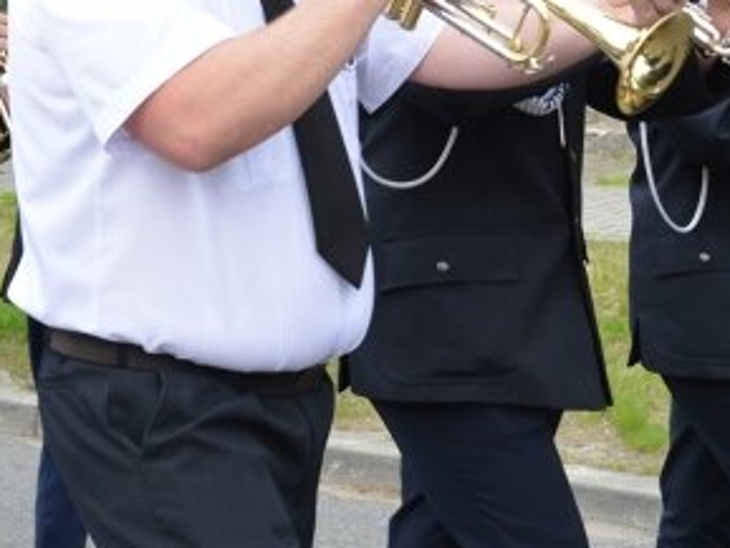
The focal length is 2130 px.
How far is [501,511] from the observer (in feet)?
12.5

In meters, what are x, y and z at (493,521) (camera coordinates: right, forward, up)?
(0.22, 3.82, -0.43)

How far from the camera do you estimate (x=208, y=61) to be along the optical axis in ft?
9.83

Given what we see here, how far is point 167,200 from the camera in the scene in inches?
124

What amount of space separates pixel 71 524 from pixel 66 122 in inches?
86.3

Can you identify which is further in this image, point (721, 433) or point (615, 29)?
point (721, 433)

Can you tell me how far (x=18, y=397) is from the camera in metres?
7.93

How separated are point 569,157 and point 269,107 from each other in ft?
3.85

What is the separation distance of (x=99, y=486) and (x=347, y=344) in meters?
0.45

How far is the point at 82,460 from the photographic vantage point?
331cm

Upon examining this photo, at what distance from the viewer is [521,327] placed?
385 centimetres

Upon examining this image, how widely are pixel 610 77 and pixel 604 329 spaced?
439 centimetres

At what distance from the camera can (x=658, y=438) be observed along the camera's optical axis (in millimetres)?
7204

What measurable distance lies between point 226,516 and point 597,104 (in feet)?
4.68

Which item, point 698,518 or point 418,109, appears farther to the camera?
point 698,518

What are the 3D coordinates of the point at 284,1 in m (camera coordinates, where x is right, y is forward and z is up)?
(-0.13, 3.36, 0.43)

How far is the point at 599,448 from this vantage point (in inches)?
285

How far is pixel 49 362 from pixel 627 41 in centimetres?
108

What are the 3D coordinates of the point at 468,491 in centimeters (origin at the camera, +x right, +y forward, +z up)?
(18, 385, -38)

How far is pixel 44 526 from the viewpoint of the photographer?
5.27m
